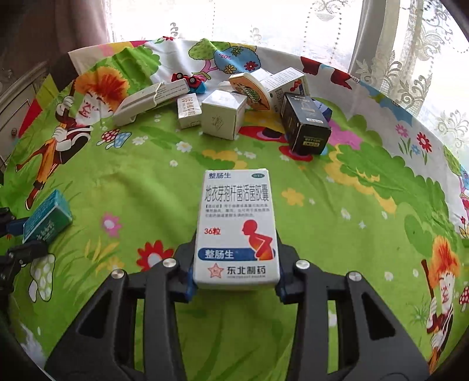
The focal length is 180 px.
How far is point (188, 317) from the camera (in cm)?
8.8
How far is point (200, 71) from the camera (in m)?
0.300
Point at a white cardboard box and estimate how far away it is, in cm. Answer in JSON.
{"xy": [236, 249], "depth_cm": 8.1}
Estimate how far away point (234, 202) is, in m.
0.097
